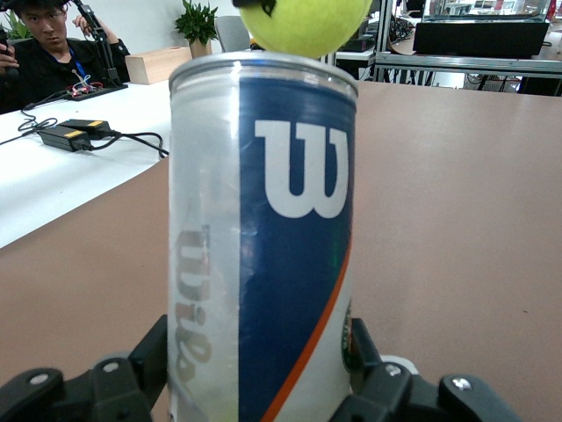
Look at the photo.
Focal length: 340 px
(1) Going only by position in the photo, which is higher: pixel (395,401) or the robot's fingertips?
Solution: The robot's fingertips.
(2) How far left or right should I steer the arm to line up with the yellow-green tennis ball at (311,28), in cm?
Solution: 2.2 centimetres to the right.
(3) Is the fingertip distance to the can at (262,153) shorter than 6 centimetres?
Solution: No.
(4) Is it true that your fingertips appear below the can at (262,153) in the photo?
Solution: Yes.
